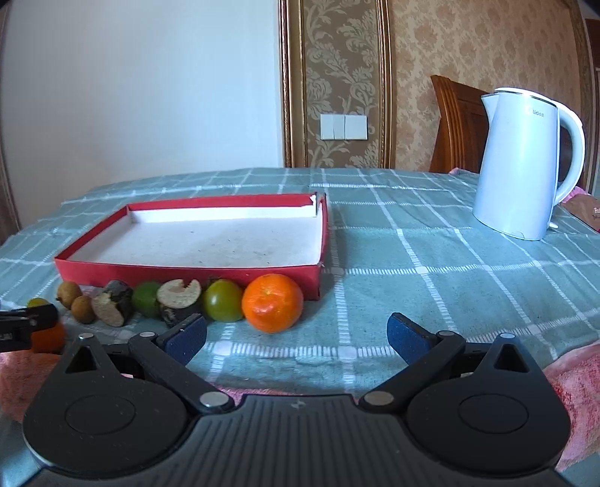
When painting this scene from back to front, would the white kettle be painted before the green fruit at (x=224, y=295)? yes
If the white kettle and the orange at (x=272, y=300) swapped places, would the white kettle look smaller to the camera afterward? no
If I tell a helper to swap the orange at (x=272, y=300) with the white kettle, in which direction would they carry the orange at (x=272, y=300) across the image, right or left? right
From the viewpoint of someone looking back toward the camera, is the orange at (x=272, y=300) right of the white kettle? yes
